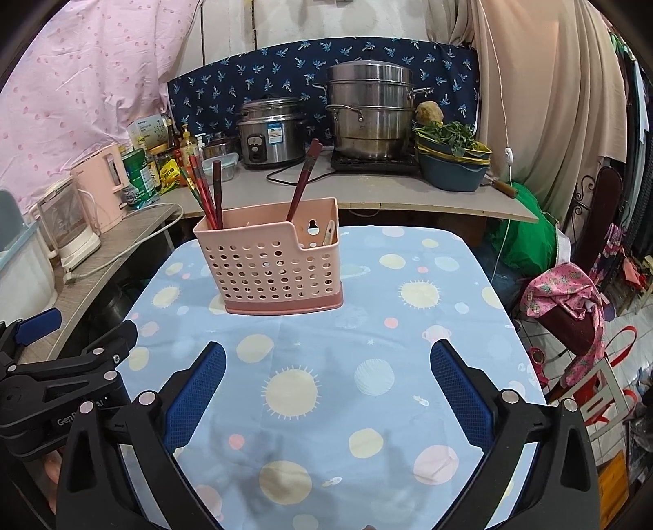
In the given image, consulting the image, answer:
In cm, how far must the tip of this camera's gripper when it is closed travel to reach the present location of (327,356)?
18.7

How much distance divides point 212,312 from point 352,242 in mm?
296

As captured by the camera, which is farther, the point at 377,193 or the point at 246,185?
the point at 246,185

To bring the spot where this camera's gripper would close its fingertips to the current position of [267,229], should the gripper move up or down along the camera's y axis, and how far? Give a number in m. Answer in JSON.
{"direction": "up", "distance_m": 0.087}

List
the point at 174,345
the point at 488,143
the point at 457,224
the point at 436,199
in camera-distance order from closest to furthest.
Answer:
the point at 174,345, the point at 436,199, the point at 457,224, the point at 488,143

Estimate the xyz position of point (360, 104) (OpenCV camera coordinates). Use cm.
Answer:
(9.3, -48.7, 60.5)

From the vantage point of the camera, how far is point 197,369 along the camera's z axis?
8.3 cm

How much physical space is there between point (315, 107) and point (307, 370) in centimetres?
105.4

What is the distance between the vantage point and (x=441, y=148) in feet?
1.855

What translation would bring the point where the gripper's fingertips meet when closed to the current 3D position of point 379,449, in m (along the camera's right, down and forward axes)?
(0.051, 0.142, 0.079)

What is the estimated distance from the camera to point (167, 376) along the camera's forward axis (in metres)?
0.282

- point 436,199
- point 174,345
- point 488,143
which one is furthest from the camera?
point 488,143

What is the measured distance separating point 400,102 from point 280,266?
2.068 ft

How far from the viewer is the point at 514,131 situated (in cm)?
71.3

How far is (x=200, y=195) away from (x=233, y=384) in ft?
0.846

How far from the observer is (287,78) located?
826 millimetres

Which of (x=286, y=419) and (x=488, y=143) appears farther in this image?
(x=488, y=143)

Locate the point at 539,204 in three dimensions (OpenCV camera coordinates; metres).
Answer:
(1.060, -0.347, 0.901)

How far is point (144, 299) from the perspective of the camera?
0.409m

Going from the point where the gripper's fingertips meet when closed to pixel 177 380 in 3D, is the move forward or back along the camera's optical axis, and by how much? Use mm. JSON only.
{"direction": "back", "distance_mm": 54}

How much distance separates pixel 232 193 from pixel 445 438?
751mm

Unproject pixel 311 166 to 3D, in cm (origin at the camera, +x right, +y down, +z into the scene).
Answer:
(-2.1, -12.9, 28.4)

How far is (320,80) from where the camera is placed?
0.829 metres

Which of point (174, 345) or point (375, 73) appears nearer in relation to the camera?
point (174, 345)

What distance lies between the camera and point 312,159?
27.9cm

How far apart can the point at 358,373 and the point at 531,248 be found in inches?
31.44

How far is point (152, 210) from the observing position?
1.962ft
